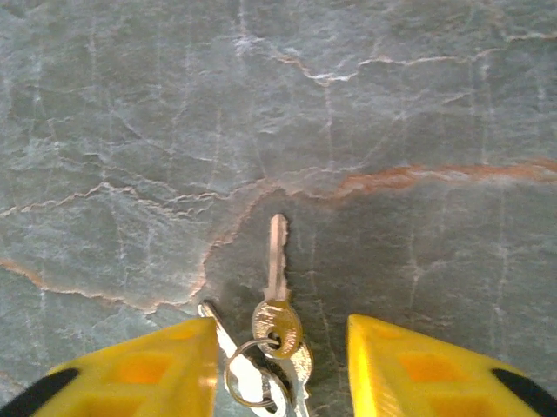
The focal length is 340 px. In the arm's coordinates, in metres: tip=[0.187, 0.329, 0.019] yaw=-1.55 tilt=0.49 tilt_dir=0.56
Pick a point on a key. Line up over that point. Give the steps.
Key: at (277, 252)
Where the gripper would land: (284, 331)
Offset right in the picture ≈ -0.003 m
Offset up in the picture ≈ 0.022 m
Picture right, in the arm's axes = (cos(yaw), sin(yaw)) = (cos(-1.55), sin(-1.55)) = (0.021, -1.000)
Picture up, in the arm's axes = (-sin(yaw), cos(yaw)) = (1.000, 0.021)
Move = offset right * picture right + offset up * picture up = -0.003 * (0.021, -1.000) + 0.022 * (1.000, 0.021) = (0.022, 0.003) m
Target = tip + move = (0.187, 0.329) + (0.022, 0.003) = (0.209, 0.332) m
Length of the move = sqrt(0.022^2 + 0.003^2) = 0.022 m
Lined up to begin with (within 0.02 m)? 0.022 >= 0.02, so no
